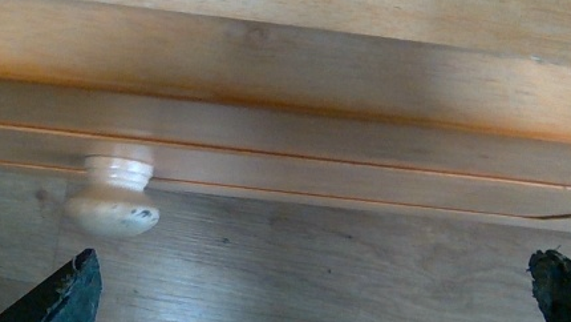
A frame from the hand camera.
If the goal is alignment with the round knob, is the correct sideways move for the gripper right or left?
A. left B. right

A

Would the gripper's fingertips stop short of the round knob on a forward move of 7 cm?
A. No B. Yes

A

